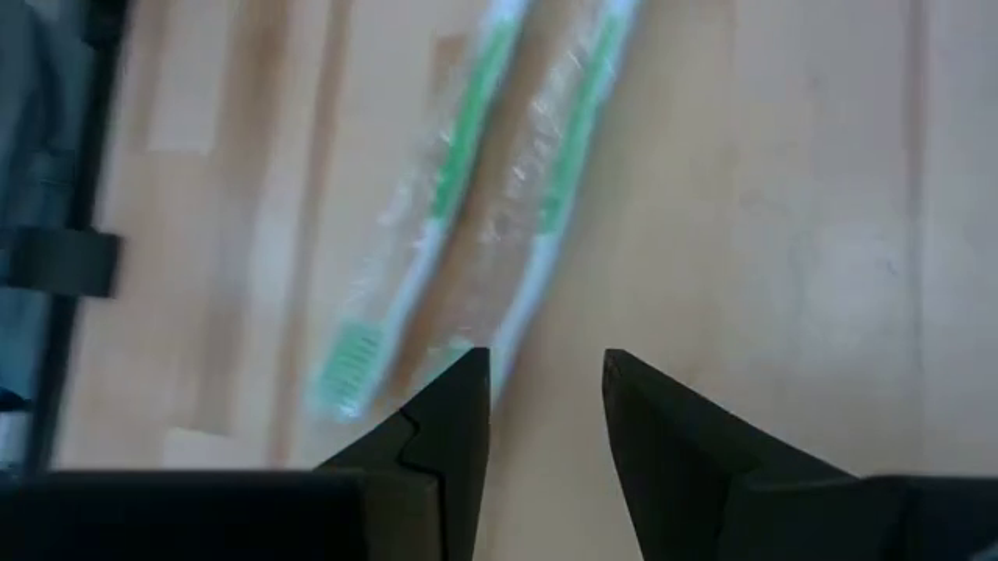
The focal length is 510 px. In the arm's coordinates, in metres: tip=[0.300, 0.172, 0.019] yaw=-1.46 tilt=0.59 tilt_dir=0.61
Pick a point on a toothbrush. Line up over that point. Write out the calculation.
Toothbrush: at (354, 373)
Going straight down, the gripper lands at: (573, 365)
Offset right in the image ≈ -0.063 m
Offset up in the image ≈ -0.003 m
Image right, in the arm's axes = (cos(yaw), sin(yaw)) = (cos(-1.46), sin(-1.46)) = (0.111, -0.994)
Image up, in the arm's axes = (-sin(yaw), cos(yaw)) = (0.994, 0.111)
Move = offset right × image right + offset up × image up = -0.063 × (0.111, -0.994) + (-0.003) × (0.994, 0.111) = (-0.010, 0.062) m
Target = tip + move = (0.300, 0.172) + (-0.010, 0.062) = (0.290, 0.234) m
Length of the move = √((-0.010)² + 0.062²) = 0.063 m
Lined up before the move (within 0.02 m)? 0.063 ≥ 0.02, so no
